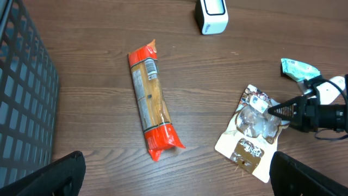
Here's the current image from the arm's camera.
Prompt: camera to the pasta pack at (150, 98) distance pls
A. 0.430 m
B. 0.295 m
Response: A

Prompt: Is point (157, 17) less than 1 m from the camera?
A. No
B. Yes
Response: B

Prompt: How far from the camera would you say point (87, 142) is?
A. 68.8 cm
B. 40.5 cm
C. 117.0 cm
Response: B

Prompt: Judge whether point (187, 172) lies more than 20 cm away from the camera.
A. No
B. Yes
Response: B

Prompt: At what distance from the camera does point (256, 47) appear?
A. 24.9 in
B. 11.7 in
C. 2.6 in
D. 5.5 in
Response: A

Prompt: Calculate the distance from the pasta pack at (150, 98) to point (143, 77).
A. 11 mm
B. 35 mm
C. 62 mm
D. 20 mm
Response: C

